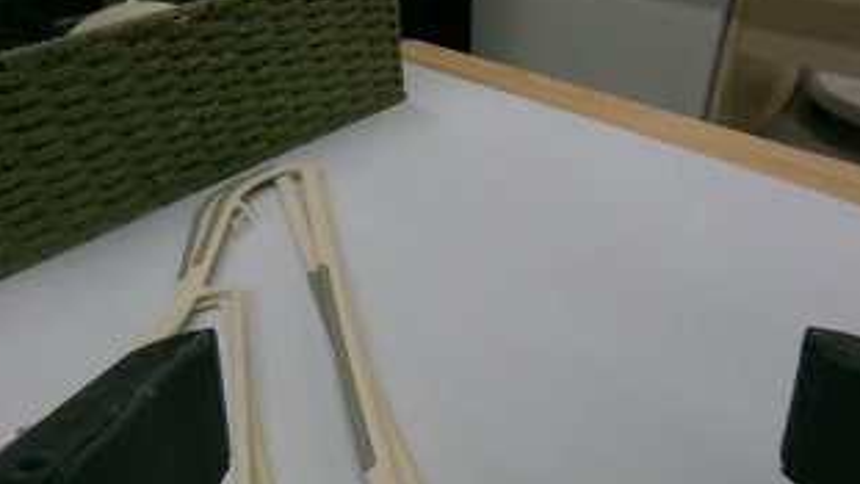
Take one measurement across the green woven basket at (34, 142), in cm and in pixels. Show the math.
Physical size ≈ 11.2 cm
Opposite edges: (106, 29), (172, 199)
Size in pixels = √((172 − 106)² + (199 − 29)²) = 182 px
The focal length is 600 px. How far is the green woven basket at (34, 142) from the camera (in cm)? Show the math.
Distance = focal length × physical size ÷ size in pixels = 600 × 11.2 ÷ 182 = 36.9 cm
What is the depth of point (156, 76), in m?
0.386
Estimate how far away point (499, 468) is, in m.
0.254
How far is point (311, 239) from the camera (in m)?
0.384
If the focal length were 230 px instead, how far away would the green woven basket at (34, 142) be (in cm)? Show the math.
Distance = focal length × physical size ÷ size in pixels = 230 × 11.2 ÷ 182 = 14.2 cm
